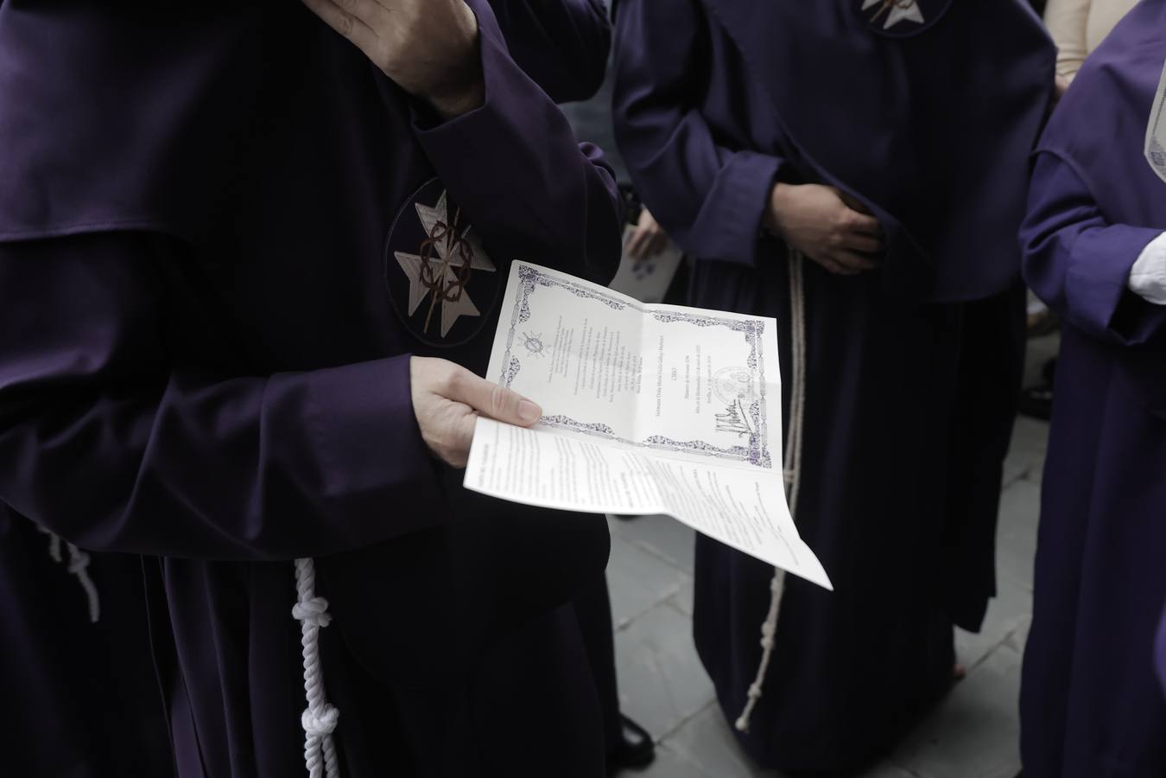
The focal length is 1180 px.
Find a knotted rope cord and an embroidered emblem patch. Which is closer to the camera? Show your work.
Knotted rope cord: pixel (788, 473), depth ≈ 164.5 cm
Embroidered emblem patch: pixel (439, 270), depth ≈ 98.2 cm
Compare the depths: 98.2 < 164.5
Closer: embroidered emblem patch
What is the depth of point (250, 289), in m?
0.93
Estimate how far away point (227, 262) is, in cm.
91.4
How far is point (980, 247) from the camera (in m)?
1.52
